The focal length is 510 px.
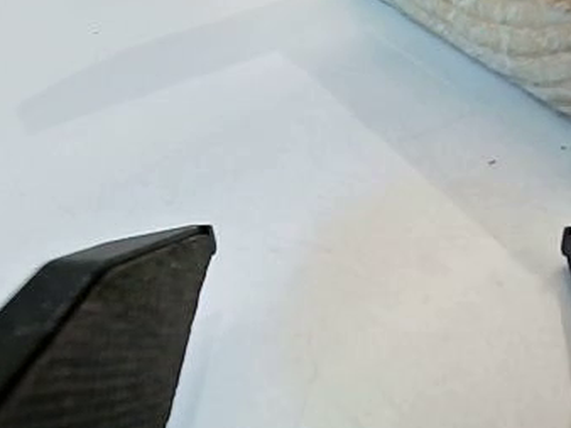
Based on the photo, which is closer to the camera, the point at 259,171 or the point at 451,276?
the point at 451,276

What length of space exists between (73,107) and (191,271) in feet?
0.380

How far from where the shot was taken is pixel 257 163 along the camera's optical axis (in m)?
0.141

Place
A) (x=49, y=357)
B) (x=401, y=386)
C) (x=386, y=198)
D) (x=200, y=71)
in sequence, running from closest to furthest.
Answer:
(x=49, y=357), (x=401, y=386), (x=386, y=198), (x=200, y=71)

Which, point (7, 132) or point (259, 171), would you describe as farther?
point (7, 132)

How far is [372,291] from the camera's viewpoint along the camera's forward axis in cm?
10.5

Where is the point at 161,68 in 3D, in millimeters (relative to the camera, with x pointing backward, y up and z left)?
(-186, 50, 42)

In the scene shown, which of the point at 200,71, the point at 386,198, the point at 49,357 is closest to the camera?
the point at 49,357

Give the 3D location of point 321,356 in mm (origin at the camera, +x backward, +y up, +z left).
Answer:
(-100, -28, -7)

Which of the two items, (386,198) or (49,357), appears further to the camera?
(386,198)

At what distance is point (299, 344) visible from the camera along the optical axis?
103mm

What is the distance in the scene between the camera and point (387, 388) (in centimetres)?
9.1

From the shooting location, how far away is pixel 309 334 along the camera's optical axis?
0.104m

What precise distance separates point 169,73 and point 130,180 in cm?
4.8

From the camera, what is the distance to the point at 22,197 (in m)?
0.164

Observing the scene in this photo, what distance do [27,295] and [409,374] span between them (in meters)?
0.061

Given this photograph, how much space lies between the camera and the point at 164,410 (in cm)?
8.7

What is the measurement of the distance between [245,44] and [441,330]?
0.412ft

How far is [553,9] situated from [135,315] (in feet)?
0.341

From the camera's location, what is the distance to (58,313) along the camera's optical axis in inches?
2.66

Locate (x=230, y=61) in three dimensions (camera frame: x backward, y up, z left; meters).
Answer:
(-0.177, 0.051, 0.018)

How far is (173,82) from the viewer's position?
0.585 ft

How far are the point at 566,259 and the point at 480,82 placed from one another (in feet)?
0.205
